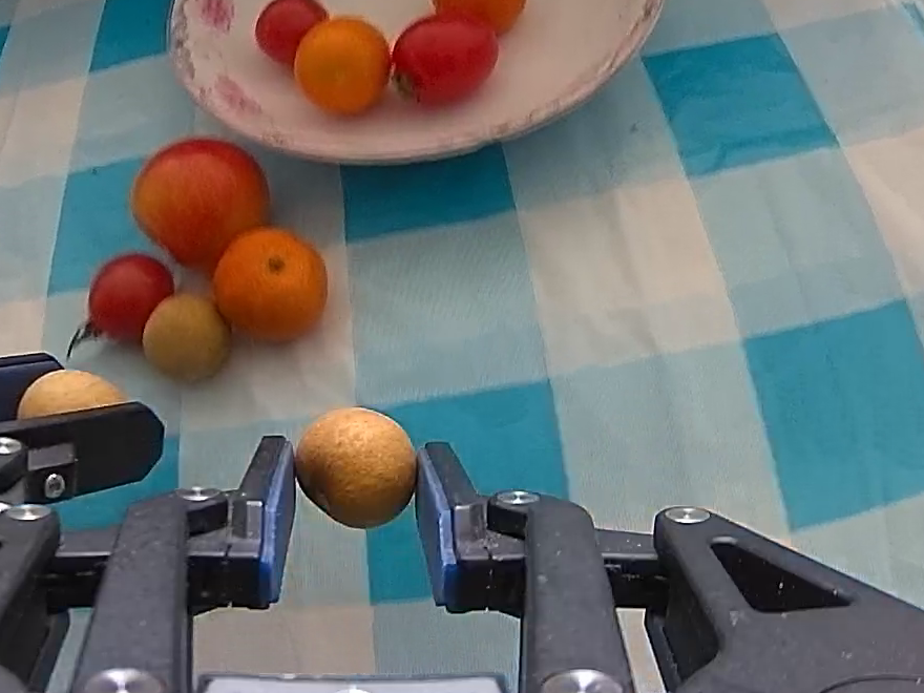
Operator: I'd like the distance from the camera to the blue-and-white checked cloth.
Robot: About 203 millimetres
Operator: Is the red cherry tomato seen at x=445, y=57 small enough across to fit a 14 millimetres opening? Return a boolean.
Robot: False
Operator: What's the depth to the red cherry tomato seen at x=445, y=57?
Robot: About 239 millimetres
